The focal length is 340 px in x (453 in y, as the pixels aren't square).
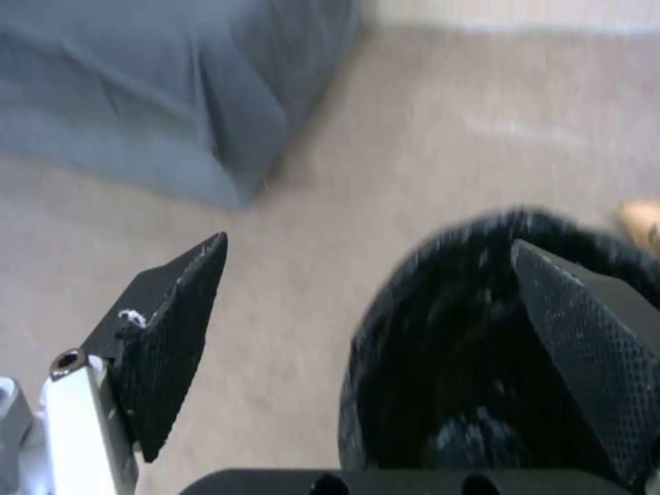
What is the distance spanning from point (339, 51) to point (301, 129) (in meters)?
0.22

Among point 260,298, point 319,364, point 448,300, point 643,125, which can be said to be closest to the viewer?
point 448,300

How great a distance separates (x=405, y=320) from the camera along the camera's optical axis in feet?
0.86

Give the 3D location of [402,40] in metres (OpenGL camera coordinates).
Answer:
(0.221, 0.488, -1.024)

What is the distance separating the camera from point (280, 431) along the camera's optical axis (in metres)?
0.45

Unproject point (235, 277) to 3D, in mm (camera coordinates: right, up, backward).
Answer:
(-171, -32, -612)

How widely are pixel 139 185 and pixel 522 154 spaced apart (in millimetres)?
847

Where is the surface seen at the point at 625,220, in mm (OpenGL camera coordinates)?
(475, 42, -538)

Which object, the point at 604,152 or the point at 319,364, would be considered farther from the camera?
the point at 604,152

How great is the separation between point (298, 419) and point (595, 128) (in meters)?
0.73

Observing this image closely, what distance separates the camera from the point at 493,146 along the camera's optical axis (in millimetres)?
707

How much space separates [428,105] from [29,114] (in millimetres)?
958

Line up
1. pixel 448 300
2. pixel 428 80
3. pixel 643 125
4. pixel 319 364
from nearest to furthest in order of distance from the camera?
pixel 448 300
pixel 319 364
pixel 643 125
pixel 428 80

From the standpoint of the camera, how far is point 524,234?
0.833ft

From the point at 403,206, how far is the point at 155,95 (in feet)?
1.50

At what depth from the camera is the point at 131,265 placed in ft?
2.18

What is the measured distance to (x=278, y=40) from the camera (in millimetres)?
612

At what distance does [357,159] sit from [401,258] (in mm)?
242

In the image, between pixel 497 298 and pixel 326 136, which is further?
pixel 326 136

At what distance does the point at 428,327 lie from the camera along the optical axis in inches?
11.56

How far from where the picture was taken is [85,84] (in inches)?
24.09

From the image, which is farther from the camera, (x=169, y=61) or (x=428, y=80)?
(x=428, y=80)

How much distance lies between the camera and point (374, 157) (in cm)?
74.2
